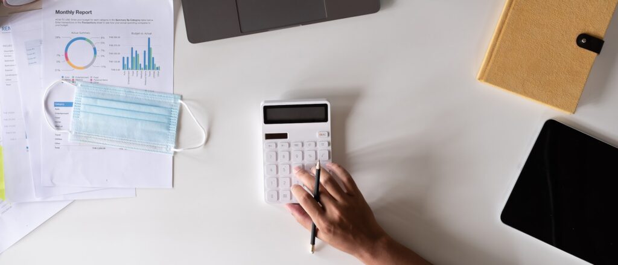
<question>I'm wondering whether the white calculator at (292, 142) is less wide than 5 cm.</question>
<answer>no</answer>
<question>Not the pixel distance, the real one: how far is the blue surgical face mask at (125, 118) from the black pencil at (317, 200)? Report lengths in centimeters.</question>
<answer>34.2</answer>
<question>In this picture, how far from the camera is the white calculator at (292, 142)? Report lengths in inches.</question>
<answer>27.7</answer>
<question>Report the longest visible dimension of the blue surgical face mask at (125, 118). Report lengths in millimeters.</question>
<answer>269</answer>
